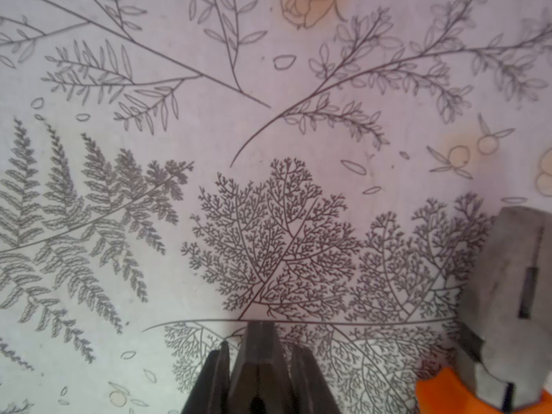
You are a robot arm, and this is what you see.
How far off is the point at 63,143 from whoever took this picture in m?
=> Looks like 0.091 meters.
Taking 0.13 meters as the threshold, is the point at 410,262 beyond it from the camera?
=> No
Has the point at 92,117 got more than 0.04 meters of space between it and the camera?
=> Yes
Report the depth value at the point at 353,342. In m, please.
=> It's roughly 0.104 meters from the lens.
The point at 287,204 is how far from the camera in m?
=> Estimated at 0.095 meters.
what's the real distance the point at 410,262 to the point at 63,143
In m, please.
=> roughly 0.130 meters
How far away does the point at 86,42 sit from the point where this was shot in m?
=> Somewhere near 0.086 meters.
